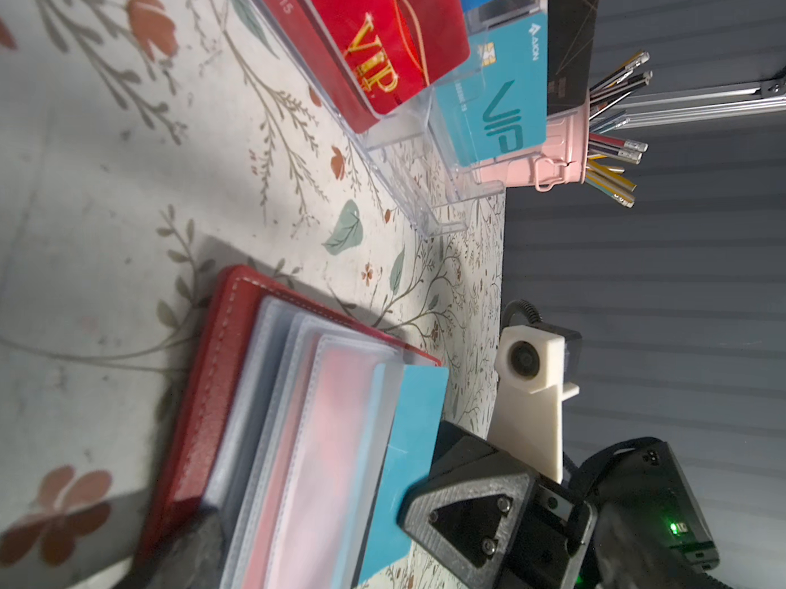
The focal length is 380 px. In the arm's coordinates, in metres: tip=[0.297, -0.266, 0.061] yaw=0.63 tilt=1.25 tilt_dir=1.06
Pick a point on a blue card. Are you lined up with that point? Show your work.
Blue card: pixel (408, 457)
Spot straight below the gripper: (281, 504)
Gap right in the picture ≈ 0.072 m
Gap up in the picture ≈ -0.014 m, after correcting for the viewing angle (in raw pixels, the point is above the landing spot)
Picture right, in the arm's axes = (cos(yaw), sin(yaw)) = (cos(0.63), sin(0.63)) = (0.808, 0.589)
Picture up, in the arm's axes = (-sin(yaw), cos(yaw)) = (-0.589, 0.808)
Move = gap right × picture right + gap up × picture up = 0.072 × (0.808, 0.589) + (-0.014) × (-0.589, 0.808) = (0.066, 0.031) m
Goal = tip + move = (0.297, -0.266) + (0.066, 0.031) = (0.363, -0.235) m
Length of the move = √(0.066² + 0.031²) = 0.073 m
Lined up (within 0.02 m)? 0.073 ≥ 0.02, so no
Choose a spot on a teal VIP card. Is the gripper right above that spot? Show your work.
Teal VIP card: pixel (491, 96)
Spot straight below the gripper: (281, 504)
Gap right in the picture ≈ 0.120 m
Gap up in the picture ≈ 0.150 m
Picture right, in the arm's axes = (cos(yaw), sin(yaw)) = (cos(0.63), sin(0.63)) = (0.808, 0.589)
Picture up, in the arm's axes = (-sin(yaw), cos(yaw)) = (-0.589, 0.808)
Move = gap right × picture right + gap up × picture up = 0.120 × (0.808, 0.589) + 0.150 × (-0.589, 0.808) = (0.009, 0.192) m
Goal = tip + move = (0.297, -0.266) + (0.009, 0.192) = (0.306, -0.074) m
Length of the move = √(0.009² + 0.192²) = 0.192 m
Lined up (within 0.02 m)? 0.192 ≥ 0.02, so no
